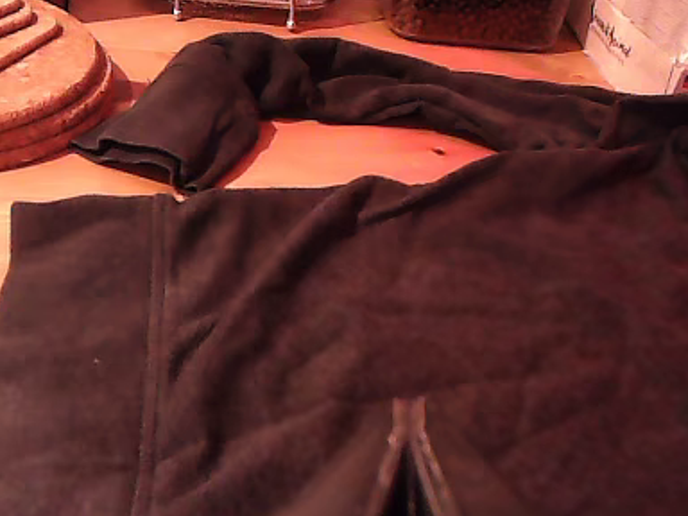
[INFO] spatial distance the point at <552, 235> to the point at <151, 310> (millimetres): 219
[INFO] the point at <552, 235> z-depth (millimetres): 442
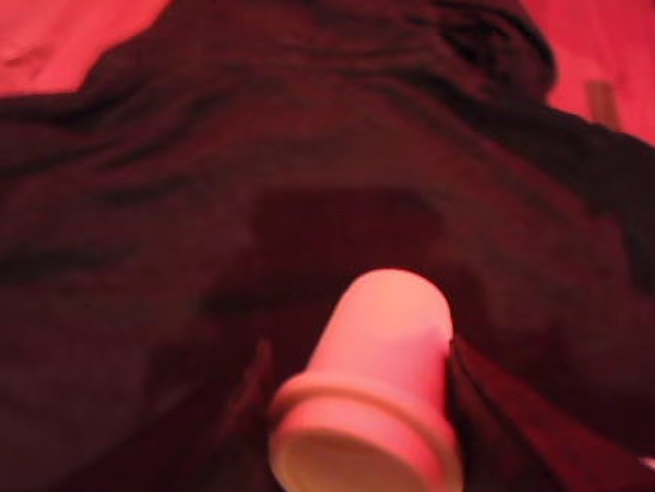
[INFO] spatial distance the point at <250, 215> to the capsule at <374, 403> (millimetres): 246
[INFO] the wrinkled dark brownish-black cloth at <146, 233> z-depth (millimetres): 336
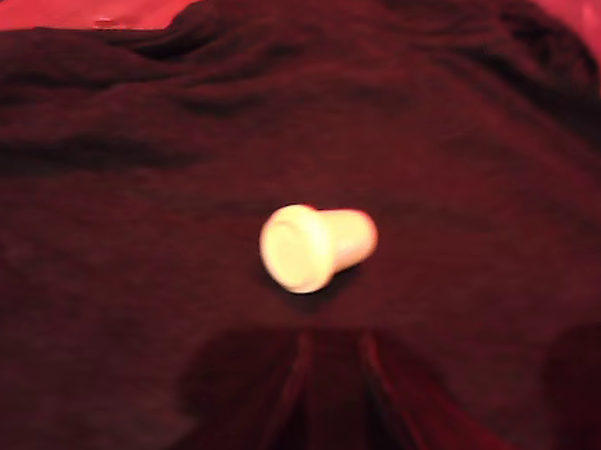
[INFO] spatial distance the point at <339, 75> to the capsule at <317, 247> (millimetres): 141
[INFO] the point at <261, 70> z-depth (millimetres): 355
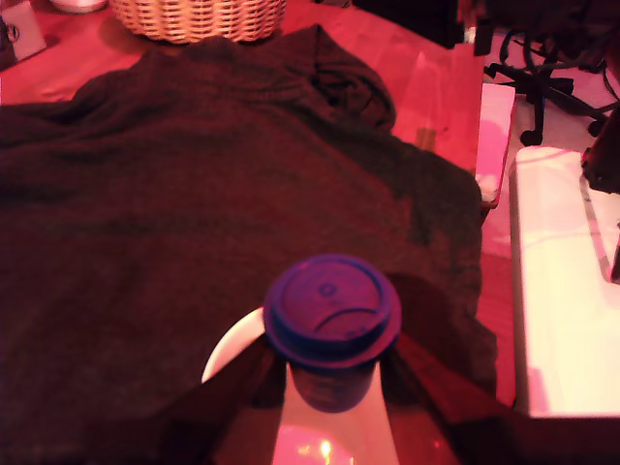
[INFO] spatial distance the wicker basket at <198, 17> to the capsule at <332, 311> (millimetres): 497
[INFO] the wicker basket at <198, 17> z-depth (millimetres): 502
